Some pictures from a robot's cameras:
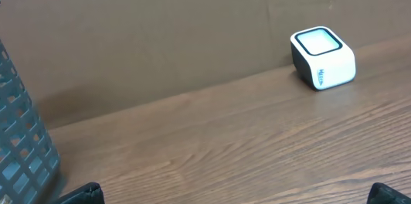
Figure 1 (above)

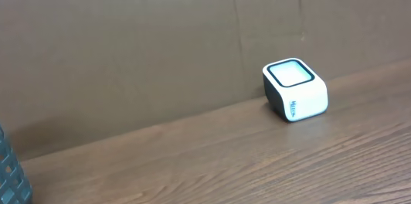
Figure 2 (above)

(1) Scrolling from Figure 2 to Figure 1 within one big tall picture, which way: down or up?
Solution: Down.
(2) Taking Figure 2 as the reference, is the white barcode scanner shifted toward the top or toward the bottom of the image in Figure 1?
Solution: Toward the top.
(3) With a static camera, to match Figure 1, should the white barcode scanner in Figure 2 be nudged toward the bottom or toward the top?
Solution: Toward the top.
